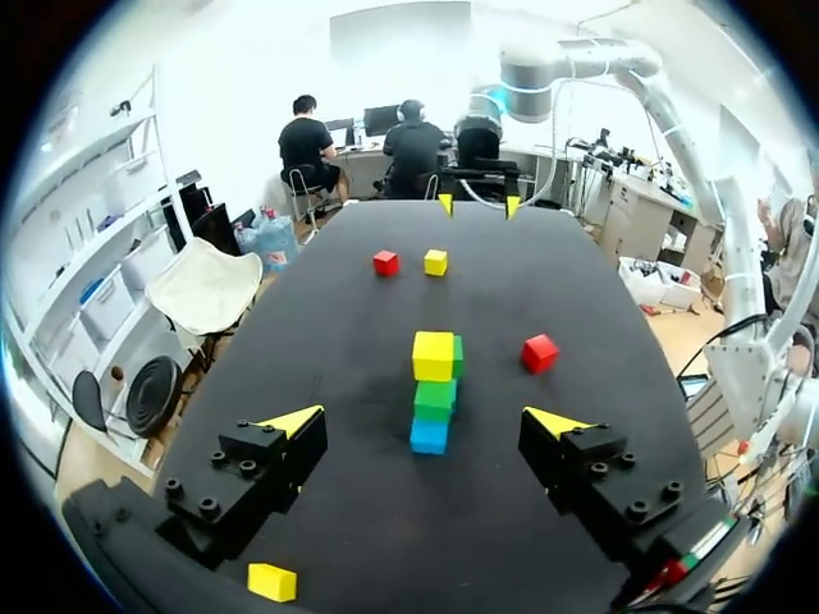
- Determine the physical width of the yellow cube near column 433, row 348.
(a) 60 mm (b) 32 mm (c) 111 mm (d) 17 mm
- b
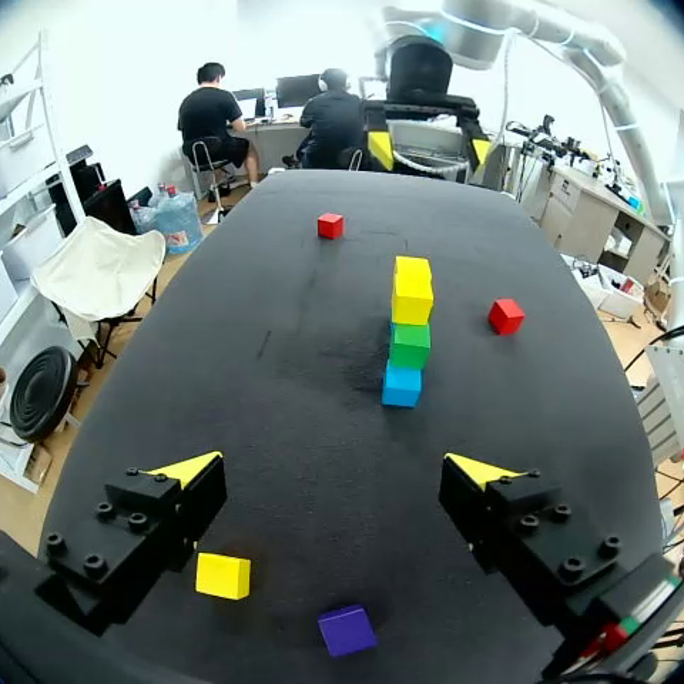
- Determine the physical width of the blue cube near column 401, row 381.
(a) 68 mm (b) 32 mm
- b
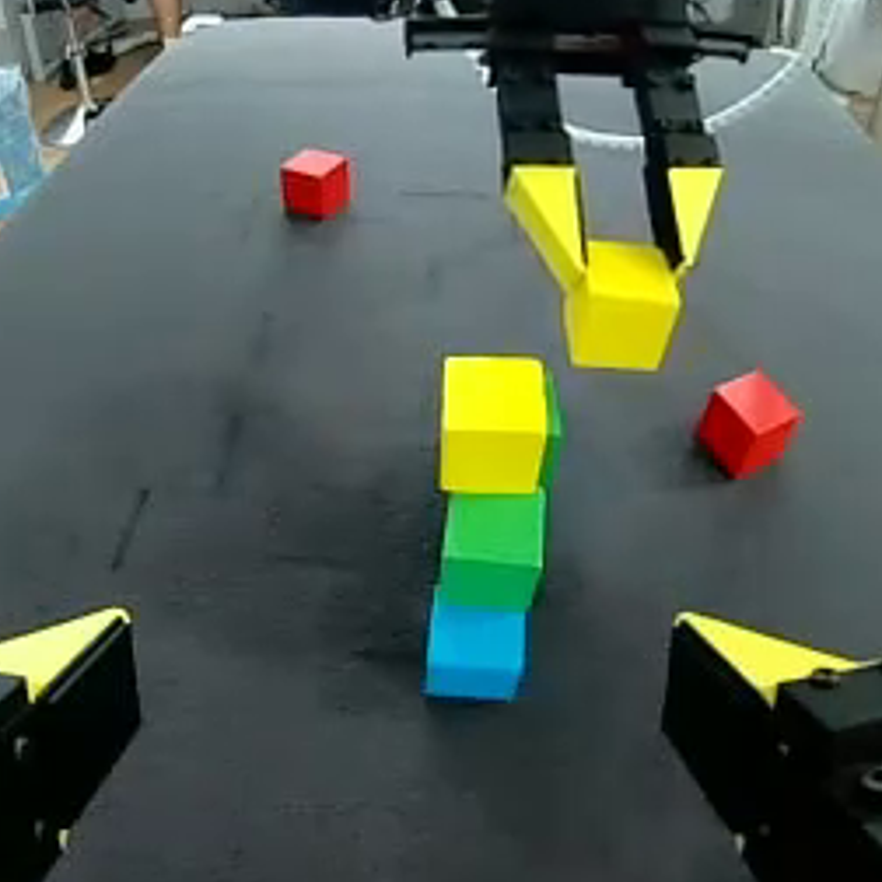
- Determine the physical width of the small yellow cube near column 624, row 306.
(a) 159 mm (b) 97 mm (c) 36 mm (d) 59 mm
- c
